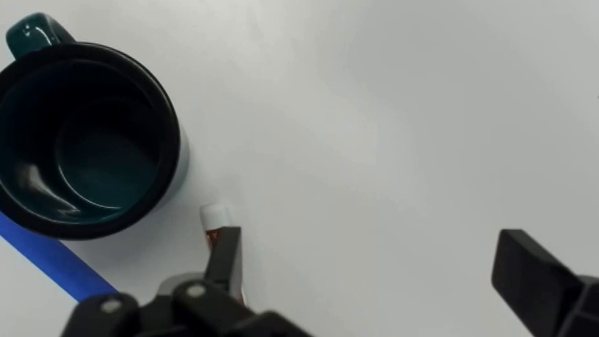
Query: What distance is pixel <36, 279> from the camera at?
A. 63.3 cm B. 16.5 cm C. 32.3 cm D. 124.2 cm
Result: C. 32.3 cm
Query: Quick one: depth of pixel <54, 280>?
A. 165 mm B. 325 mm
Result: B. 325 mm
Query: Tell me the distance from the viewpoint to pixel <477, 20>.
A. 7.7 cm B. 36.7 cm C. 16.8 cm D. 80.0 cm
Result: B. 36.7 cm
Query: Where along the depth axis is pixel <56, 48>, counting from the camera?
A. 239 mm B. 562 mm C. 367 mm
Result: A. 239 mm
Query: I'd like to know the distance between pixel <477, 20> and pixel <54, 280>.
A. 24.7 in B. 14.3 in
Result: B. 14.3 in
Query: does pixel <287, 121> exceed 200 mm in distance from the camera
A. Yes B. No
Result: A. Yes
